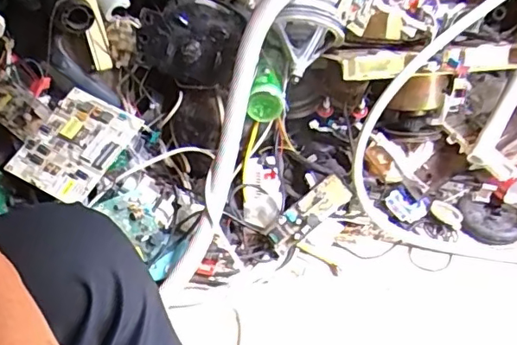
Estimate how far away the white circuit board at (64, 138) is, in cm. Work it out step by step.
Endpoints: (108, 104), (39, 190)
True size ≈ 18.5 cm
Size in pixels = √((108 - 39)² + (190 - 104)²) = 110 px
Focal length ≈ 540 px
Distance = focal length · true size / size in pixels = 540 · 18.5 / 110 = 90.8 cm
